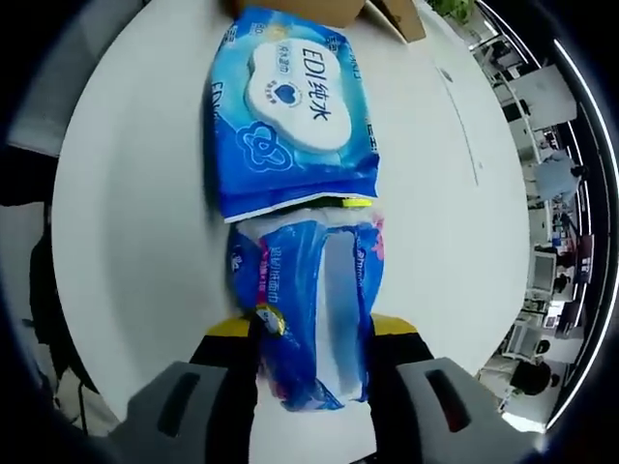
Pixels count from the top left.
Q: Which is farther out, the blue wipes pack located at <295, 126> or the surface at <282, 373>?
A: the blue wipes pack located at <295, 126>
Q: Which of these is closer to the viewer: the surface at <184, 98> or the surface at <450, 159>?
A: the surface at <184, 98>
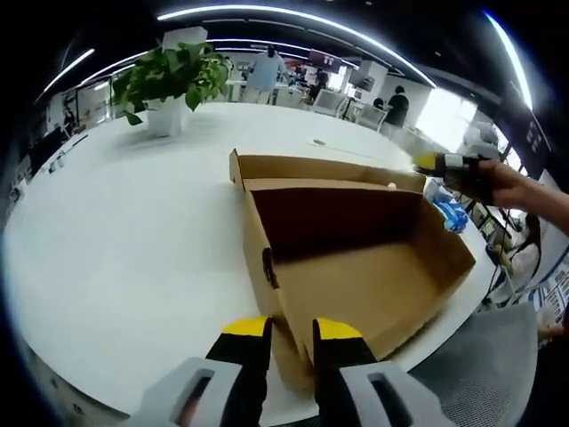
Q: Which is farther out, the surface at <426, 281> or the surface at <151, 273>?
A: the surface at <426, 281>
Q: Which of these is closer to the viewer: the brown shoe box located at <356, 267> or the surface at <293, 349>?
A: the surface at <293, 349>
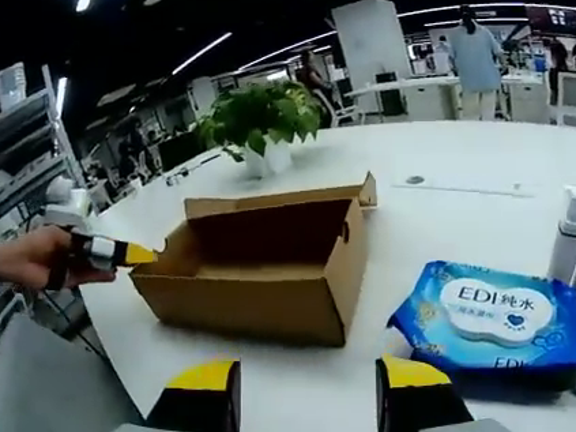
Q: Which is farther out, the surface at <533, 346> or the soft blue wet-wipe pack located at <493, 320>?
A: the soft blue wet-wipe pack located at <493, 320>
Q: Which of these is closer to the viewer: the box located at <264, 271> or the surface at <270, 56>?
A: the box located at <264, 271>
